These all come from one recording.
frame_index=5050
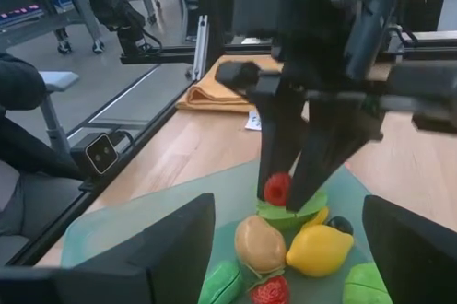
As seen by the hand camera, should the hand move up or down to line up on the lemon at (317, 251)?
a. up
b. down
b. down
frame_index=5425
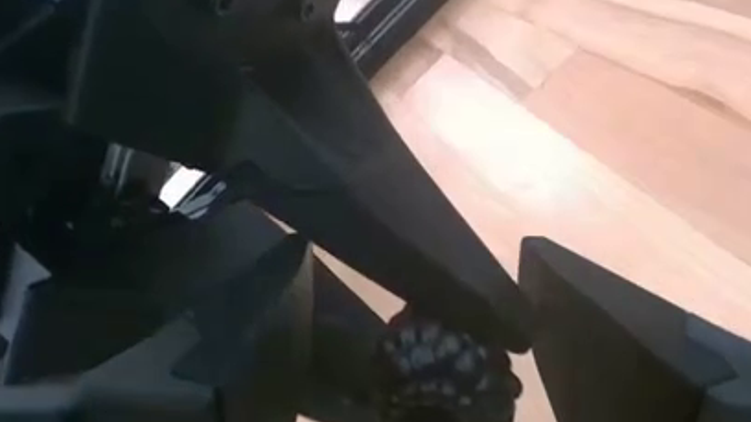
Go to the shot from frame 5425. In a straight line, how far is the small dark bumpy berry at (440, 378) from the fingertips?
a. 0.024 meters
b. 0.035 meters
a. 0.024 meters
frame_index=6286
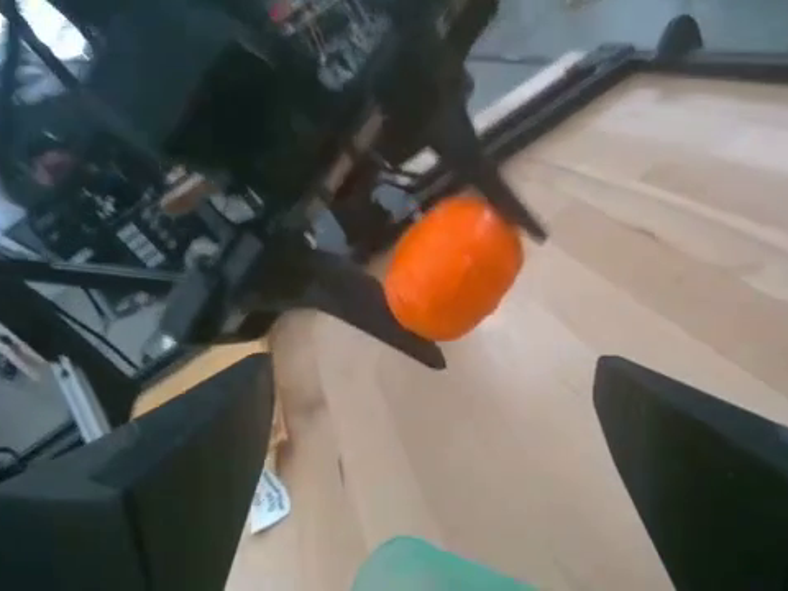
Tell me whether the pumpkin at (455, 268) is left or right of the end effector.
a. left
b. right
b. right
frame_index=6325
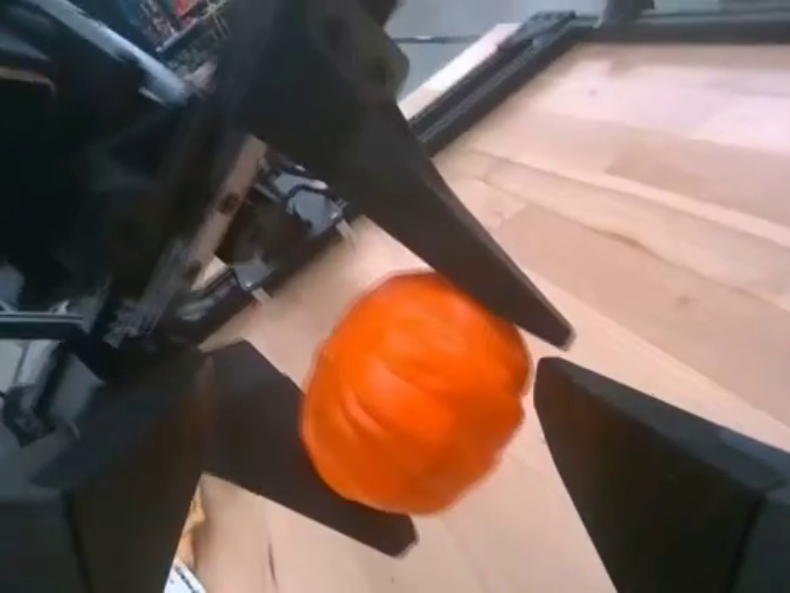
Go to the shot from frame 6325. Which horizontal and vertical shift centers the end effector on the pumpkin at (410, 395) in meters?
Right 0.004 meters; down 0.000 meters.
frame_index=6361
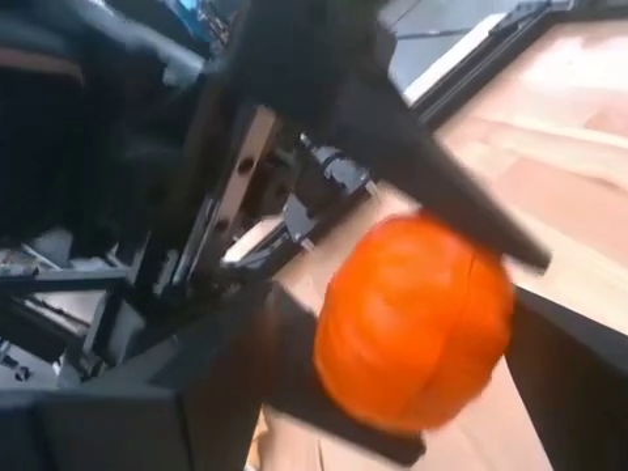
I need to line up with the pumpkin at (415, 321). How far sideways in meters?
Right 0.003 meters.
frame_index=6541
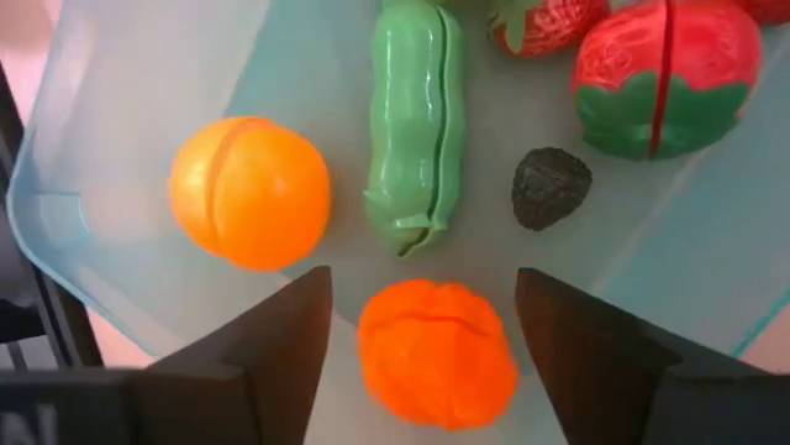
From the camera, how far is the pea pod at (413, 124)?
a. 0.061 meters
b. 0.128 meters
b. 0.128 meters
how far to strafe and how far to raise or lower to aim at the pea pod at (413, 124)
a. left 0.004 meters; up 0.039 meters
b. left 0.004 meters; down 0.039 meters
a. left 0.004 meters; up 0.039 meters
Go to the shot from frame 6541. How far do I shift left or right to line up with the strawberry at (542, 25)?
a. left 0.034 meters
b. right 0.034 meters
b. right 0.034 meters
